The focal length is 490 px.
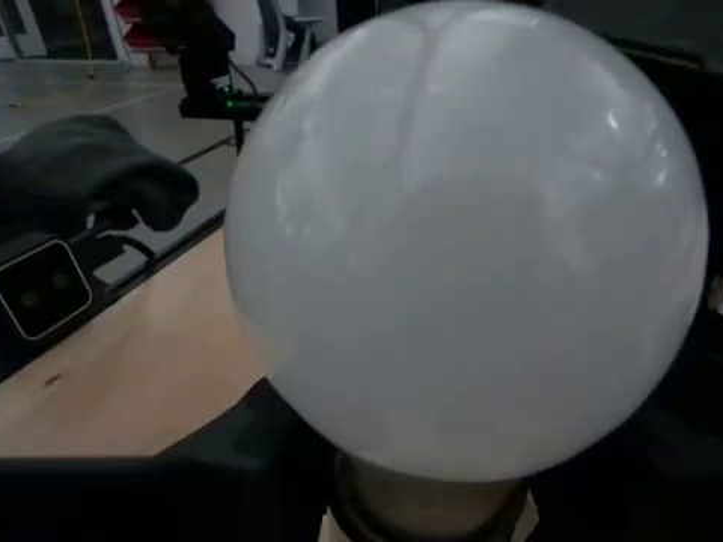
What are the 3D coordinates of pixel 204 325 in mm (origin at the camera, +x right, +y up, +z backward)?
(-89, -31, -281)

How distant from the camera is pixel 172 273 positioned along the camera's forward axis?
33.2cm

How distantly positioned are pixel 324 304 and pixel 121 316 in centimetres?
27.5

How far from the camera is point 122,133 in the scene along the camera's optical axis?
2.738 ft

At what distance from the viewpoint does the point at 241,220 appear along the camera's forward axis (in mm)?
63

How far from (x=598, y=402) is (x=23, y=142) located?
3.007ft

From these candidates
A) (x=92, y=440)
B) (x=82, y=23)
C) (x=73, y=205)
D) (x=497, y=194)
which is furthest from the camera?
(x=82, y=23)

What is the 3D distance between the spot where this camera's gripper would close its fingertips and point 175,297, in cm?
23.6

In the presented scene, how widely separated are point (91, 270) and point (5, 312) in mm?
53

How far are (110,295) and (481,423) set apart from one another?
301 millimetres

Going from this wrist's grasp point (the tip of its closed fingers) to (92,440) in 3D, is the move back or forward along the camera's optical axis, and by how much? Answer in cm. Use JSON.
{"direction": "forward", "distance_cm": 10.7}

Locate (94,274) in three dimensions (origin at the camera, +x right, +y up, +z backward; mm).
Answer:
(-159, -2, -295)

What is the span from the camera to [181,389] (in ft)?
0.784

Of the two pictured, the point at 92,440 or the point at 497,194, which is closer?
the point at 497,194

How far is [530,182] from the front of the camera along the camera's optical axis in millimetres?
50

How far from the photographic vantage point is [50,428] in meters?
0.222

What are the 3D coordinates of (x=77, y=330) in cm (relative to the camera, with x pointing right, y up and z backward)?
(-16.3, -3.4, -28.3)

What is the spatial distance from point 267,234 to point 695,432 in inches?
2.42

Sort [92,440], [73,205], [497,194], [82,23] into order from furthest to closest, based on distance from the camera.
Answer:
[82,23], [73,205], [92,440], [497,194]

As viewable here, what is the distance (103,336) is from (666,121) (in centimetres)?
29.0

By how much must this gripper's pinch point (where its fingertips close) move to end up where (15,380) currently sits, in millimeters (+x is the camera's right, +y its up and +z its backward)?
(-188, -37, -141)

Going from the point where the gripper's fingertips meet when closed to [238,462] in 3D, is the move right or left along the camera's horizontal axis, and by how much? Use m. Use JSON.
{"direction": "left", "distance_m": 0.027}

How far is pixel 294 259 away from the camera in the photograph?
0.057 metres

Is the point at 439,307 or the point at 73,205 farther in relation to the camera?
the point at 73,205

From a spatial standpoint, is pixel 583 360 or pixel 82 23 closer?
pixel 583 360

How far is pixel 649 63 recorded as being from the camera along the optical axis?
84 millimetres

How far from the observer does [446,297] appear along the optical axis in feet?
0.169
